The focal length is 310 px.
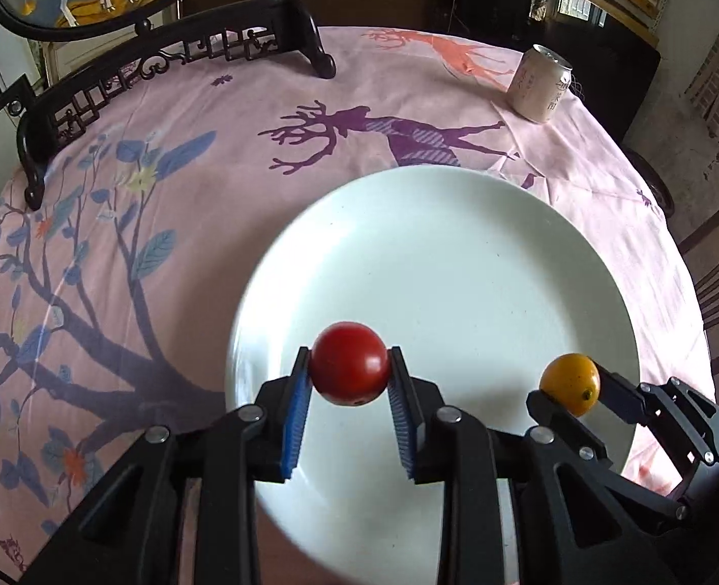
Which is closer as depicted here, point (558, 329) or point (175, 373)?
point (175, 373)

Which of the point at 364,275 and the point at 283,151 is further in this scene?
the point at 283,151

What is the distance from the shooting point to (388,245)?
0.188 metres

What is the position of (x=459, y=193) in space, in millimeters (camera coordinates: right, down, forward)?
(68, -66, 195)

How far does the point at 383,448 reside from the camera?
0.147 metres

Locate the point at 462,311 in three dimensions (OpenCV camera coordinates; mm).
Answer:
(62, 12, 181)

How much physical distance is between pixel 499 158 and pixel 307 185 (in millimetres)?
174

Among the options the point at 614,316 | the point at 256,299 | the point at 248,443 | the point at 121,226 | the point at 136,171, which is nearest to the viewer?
the point at 248,443

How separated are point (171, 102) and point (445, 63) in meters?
0.352

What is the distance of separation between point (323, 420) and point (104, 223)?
22.7 centimetres

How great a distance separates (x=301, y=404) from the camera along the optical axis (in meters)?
0.095

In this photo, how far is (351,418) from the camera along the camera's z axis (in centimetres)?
15.1

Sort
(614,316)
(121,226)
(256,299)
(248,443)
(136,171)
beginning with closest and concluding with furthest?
(248,443)
(256,299)
(614,316)
(121,226)
(136,171)

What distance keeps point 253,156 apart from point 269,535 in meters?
0.257

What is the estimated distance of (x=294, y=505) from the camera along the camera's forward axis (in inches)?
4.42

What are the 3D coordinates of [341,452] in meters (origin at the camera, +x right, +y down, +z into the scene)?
(-0.008, 0.081, 0.143)

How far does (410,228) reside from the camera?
19.2cm

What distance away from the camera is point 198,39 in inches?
8.80

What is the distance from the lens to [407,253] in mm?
189

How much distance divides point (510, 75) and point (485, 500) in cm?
51.4

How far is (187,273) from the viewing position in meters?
0.177

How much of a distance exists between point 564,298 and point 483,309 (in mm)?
69

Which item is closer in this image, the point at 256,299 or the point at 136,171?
the point at 256,299
